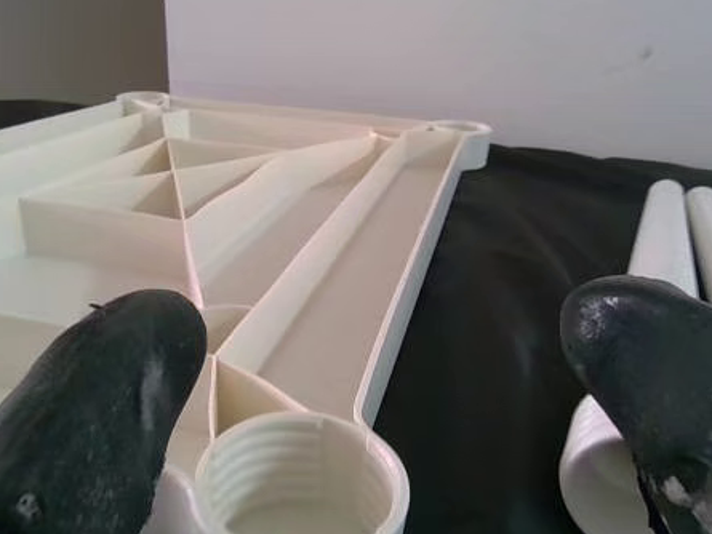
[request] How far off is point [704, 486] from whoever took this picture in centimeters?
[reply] 6.8 cm
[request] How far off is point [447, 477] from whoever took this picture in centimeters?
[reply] 18.2 cm
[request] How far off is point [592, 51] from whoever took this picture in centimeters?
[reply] 59.0 cm
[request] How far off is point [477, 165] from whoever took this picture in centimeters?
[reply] 53.0 cm
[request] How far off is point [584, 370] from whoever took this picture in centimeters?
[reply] 9.5 cm
